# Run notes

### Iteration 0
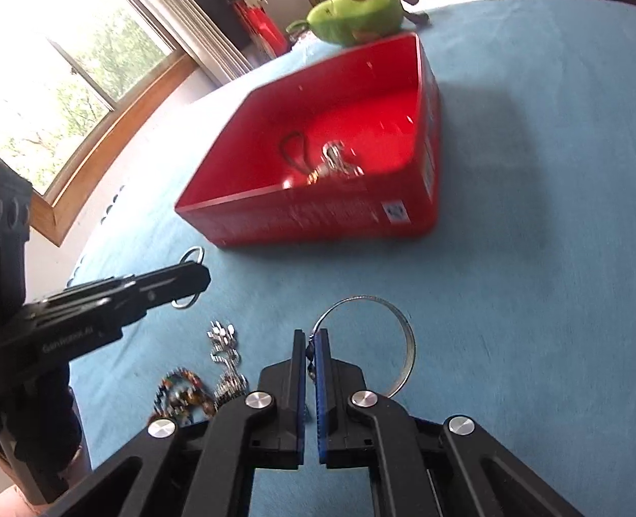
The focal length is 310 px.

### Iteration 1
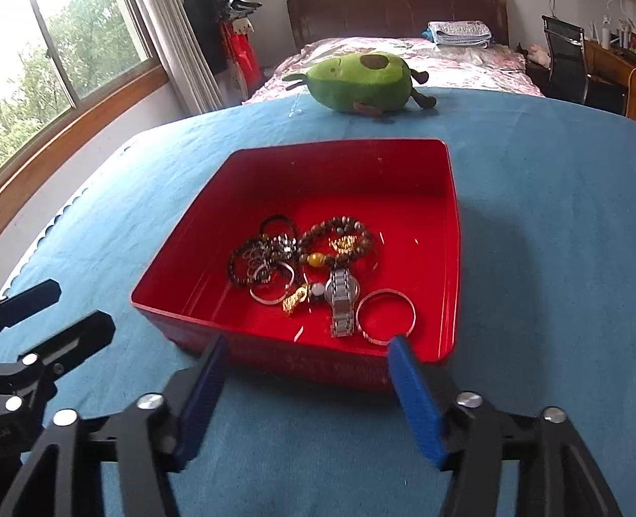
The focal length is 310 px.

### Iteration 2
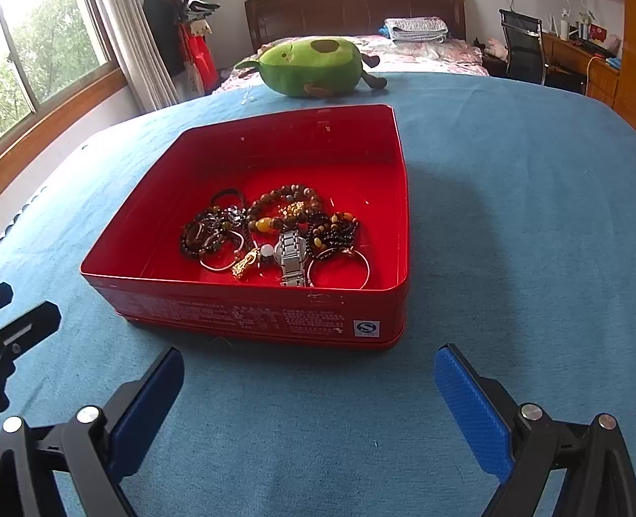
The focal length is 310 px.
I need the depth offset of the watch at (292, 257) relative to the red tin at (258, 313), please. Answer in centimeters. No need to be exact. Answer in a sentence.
The depth of the watch at (292, 257) exceeds that of the red tin at (258, 313) by 7 centimetres.
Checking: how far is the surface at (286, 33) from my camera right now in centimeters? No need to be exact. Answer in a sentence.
Seen from the camera, the surface at (286, 33) lies at a depth of 215 centimetres.
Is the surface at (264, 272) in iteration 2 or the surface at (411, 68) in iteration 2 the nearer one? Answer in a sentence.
Between the surface at (264, 272) in iteration 2 and the surface at (411, 68) in iteration 2, the one more in the foreground is the surface at (264, 272) in iteration 2.
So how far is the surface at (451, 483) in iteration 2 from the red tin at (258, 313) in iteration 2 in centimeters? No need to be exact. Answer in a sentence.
The actual distance between the surface at (451, 483) in iteration 2 and the red tin at (258, 313) in iteration 2 is close to 16 centimetres.
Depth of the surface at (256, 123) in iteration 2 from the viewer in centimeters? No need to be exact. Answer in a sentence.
The surface at (256, 123) in iteration 2 is at a depth of 33 centimetres.
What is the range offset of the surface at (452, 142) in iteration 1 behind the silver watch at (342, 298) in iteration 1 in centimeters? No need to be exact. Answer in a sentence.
Compared with the silver watch at (342, 298) in iteration 1, the surface at (452, 142) in iteration 1 is farther from the lens by 13 centimetres.
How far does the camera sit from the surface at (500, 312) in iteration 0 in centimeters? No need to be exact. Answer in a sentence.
The z-distance from the camera to the surface at (500, 312) in iteration 0 is 17 centimetres.
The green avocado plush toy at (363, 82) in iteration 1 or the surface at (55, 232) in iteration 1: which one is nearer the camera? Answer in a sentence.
Measured from the camera, the closer of the green avocado plush toy at (363, 82) in iteration 1 and the surface at (55, 232) in iteration 1 is the green avocado plush toy at (363, 82) in iteration 1.
